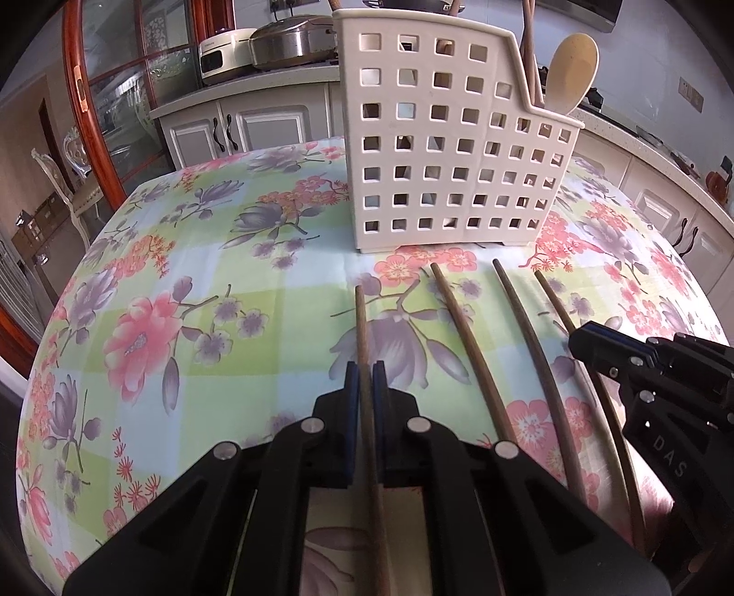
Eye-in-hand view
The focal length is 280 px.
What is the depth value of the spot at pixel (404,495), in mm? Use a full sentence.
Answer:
The spot at pixel (404,495) is at a depth of 98 millimetres.
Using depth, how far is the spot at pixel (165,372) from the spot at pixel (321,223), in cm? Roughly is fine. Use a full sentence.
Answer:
Going straight from the spot at pixel (165,372) to the spot at pixel (321,223) covers 16 centimetres.
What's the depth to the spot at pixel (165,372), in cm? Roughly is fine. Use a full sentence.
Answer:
Measured from the camera, the spot at pixel (165,372) is 13 centimetres away.
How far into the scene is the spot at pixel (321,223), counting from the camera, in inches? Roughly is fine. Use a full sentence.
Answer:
The estimated depth of the spot at pixel (321,223) from the camera is 8 inches.
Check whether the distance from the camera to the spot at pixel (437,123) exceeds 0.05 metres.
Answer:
Yes.
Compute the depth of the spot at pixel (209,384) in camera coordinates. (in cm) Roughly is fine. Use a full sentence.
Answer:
Along the camera's viewing axis, the spot at pixel (209,384) is 13 centimetres out.
